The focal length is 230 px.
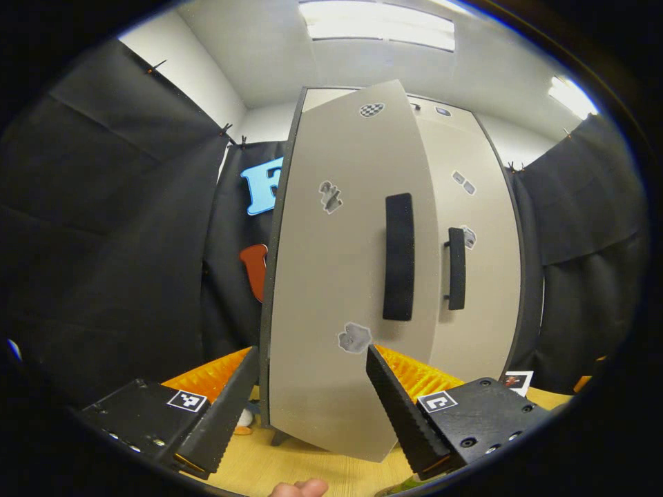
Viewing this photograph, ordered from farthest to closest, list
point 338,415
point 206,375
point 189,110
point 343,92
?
point 189,110 → point 343,92 → point 338,415 → point 206,375

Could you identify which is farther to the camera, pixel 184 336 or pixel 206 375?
pixel 184 336

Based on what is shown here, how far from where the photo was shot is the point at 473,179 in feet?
1.221

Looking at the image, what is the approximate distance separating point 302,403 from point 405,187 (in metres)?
0.428

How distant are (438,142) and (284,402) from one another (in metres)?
0.673

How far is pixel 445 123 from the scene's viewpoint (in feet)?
1.437

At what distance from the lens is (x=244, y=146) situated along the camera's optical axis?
1079 mm

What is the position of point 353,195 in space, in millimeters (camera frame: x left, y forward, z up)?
(-35, 335, 94)

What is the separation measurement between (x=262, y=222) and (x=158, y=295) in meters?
0.562

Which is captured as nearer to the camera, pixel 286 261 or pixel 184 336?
pixel 286 261

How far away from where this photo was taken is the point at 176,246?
2.277ft

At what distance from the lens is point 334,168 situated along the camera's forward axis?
1.183ft

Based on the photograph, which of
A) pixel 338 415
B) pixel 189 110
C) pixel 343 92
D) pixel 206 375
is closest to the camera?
pixel 206 375

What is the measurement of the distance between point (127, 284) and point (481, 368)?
952 mm

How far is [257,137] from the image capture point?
160.4 centimetres

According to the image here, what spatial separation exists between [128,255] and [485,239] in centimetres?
93.2

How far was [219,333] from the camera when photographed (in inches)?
32.04

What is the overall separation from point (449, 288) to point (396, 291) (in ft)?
0.395

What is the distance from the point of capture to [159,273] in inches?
23.72

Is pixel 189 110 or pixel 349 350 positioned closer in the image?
pixel 349 350

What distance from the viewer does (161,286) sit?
60.1 centimetres

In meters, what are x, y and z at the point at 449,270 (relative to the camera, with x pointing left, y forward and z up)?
(-0.193, 0.320, -0.040)

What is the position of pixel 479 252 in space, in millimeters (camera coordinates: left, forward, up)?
(-268, 334, -7)
